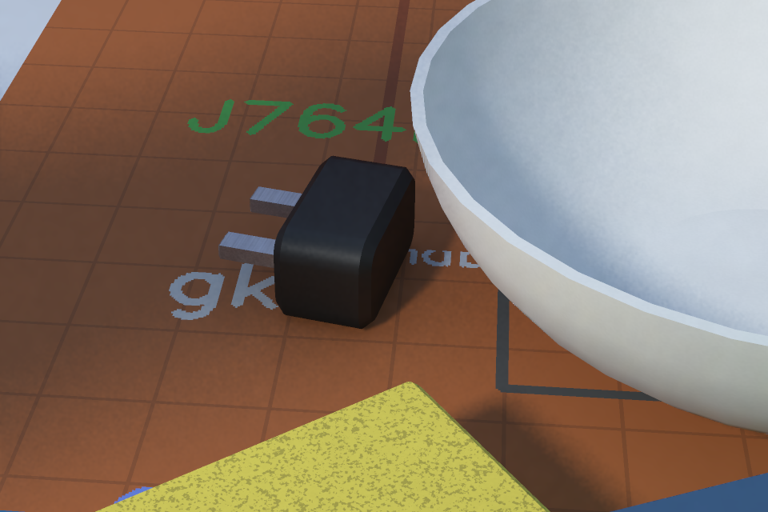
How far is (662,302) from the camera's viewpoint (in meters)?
0.360

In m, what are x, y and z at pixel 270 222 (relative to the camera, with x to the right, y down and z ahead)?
(-0.031, -0.009, 0.394)

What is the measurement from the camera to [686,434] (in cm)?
32.6

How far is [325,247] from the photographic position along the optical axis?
343mm

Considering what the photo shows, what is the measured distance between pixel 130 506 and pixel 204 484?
0.046ft

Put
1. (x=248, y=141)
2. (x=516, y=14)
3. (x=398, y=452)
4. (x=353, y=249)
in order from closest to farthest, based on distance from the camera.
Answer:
(x=398, y=452), (x=353, y=249), (x=516, y=14), (x=248, y=141)

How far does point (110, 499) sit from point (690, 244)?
0.165 meters

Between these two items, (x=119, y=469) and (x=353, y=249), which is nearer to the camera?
(x=119, y=469)

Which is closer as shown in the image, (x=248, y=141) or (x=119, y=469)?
(x=119, y=469)

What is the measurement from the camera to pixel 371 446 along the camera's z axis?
27.7 centimetres

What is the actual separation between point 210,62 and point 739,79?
0.167 metres

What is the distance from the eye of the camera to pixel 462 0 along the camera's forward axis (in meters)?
0.510

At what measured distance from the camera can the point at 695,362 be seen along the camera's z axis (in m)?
0.272

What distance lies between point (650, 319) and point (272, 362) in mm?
108

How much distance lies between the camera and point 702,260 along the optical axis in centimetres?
37.4

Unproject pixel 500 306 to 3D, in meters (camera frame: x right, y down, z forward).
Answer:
(0.029, 0.012, 0.364)

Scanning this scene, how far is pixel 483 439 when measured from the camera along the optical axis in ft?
1.062

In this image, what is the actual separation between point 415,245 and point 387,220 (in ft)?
0.113

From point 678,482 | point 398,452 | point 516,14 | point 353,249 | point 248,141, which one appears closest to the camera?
point 398,452

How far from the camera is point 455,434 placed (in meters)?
0.280

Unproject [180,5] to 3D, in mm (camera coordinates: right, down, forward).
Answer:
(-70, -87, 505)

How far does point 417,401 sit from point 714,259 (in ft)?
0.393
